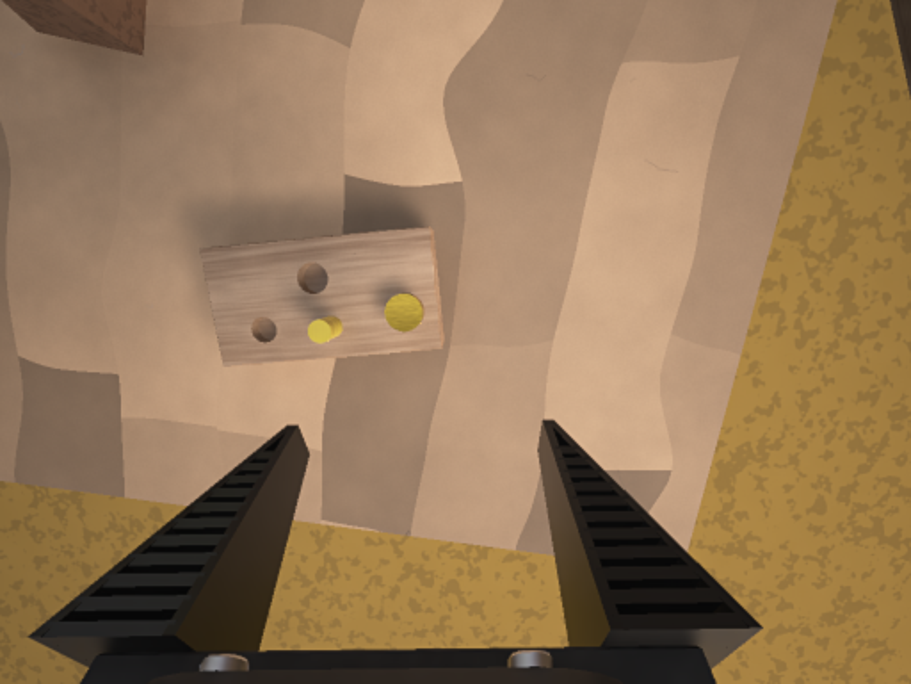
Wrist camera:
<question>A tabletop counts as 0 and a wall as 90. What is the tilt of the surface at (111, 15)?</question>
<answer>~90 degrees</answer>
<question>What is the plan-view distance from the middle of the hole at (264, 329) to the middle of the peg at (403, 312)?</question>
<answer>~6.5 centimetres</answer>
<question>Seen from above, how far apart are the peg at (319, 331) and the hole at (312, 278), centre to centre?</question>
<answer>~2.2 centimetres</answer>
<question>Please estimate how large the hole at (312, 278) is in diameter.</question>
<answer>~1.4 centimetres</answer>
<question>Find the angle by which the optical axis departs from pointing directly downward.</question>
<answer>~10 degrees</answer>
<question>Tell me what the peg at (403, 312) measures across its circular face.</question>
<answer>~1.6 centimetres</answer>
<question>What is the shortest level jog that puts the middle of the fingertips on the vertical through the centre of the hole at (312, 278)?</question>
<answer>~6.7 centimetres</answer>
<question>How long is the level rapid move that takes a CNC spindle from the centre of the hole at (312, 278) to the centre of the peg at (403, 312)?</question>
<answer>~4.3 centimetres</answer>
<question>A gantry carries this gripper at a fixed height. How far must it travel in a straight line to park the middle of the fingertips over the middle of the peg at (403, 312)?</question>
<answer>~2.8 centimetres</answer>
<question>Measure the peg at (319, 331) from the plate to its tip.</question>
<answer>~1.5 centimetres</answer>
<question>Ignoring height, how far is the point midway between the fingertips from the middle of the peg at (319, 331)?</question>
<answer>~5.1 centimetres</answer>
